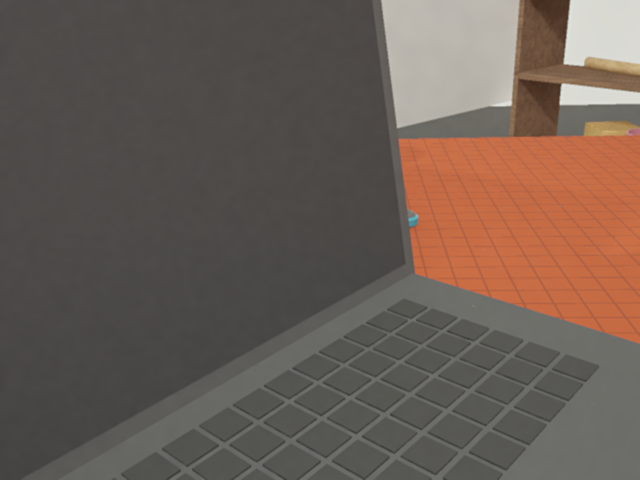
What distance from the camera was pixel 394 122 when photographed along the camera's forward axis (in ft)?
1.312

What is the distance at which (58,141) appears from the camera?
25.1 cm

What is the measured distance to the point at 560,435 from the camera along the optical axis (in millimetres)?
277

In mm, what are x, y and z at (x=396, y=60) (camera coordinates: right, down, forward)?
(449, -1054, 4029)

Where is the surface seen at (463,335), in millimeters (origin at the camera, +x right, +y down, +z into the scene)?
(73, 49, 351)

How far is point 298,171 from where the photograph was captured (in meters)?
0.344

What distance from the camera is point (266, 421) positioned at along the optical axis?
28.9cm

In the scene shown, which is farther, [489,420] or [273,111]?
[273,111]

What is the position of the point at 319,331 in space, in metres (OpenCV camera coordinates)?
(0.000, 0.048, 0.360)

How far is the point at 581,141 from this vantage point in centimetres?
76.1

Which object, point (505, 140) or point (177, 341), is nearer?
point (177, 341)

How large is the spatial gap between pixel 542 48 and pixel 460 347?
1.372m

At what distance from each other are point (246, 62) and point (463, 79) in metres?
4.382

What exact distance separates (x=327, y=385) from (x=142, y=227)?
0.110 m

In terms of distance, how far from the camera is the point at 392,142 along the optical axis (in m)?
0.400

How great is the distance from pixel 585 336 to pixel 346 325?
0.400 feet

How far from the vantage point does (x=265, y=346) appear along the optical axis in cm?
33.6

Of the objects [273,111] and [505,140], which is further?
[505,140]

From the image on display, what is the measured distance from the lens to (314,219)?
0.355 m

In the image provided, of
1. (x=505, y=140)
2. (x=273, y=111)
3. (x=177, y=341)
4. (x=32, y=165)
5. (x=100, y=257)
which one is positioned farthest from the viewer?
(x=505, y=140)

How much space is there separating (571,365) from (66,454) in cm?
22.4

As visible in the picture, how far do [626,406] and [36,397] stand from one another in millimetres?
239

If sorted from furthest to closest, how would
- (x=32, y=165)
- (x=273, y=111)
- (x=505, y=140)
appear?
(x=505, y=140)
(x=273, y=111)
(x=32, y=165)
